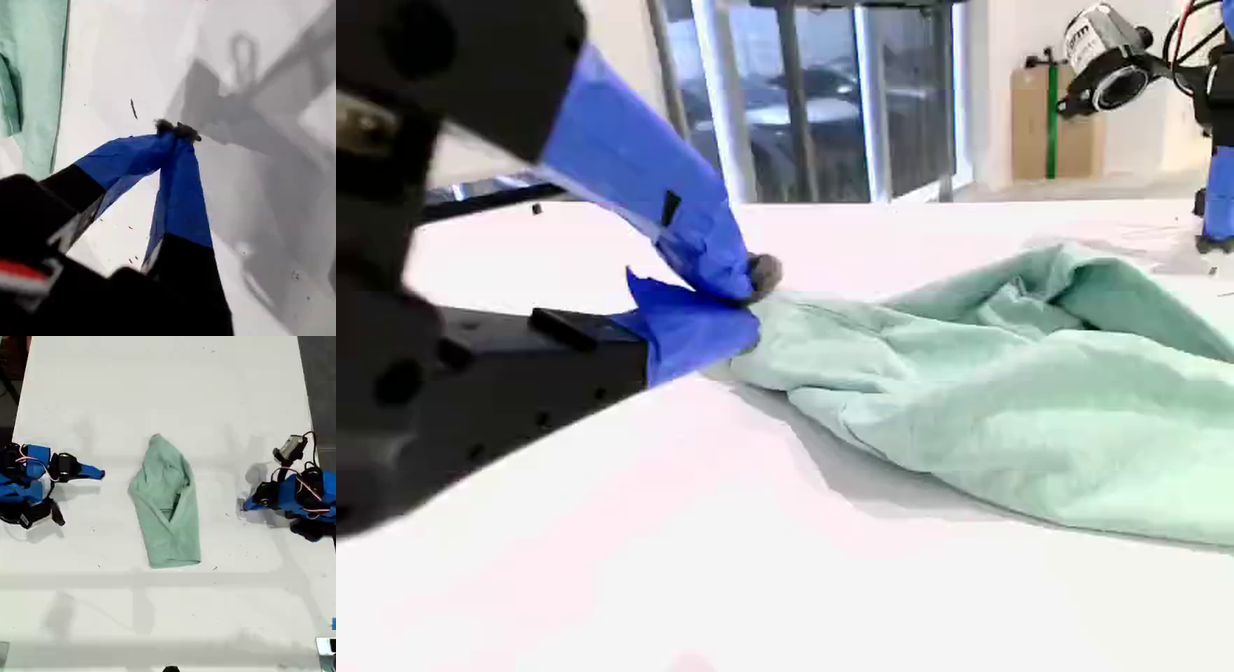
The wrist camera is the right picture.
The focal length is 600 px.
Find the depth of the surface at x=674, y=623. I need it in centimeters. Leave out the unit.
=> 14.3
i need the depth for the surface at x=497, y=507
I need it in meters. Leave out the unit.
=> 0.199
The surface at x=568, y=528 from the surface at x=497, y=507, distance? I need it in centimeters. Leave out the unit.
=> 3.2
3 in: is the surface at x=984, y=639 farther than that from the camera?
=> Yes
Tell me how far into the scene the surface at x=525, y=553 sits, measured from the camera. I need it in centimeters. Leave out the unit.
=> 17.5
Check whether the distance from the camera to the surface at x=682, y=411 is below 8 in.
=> No
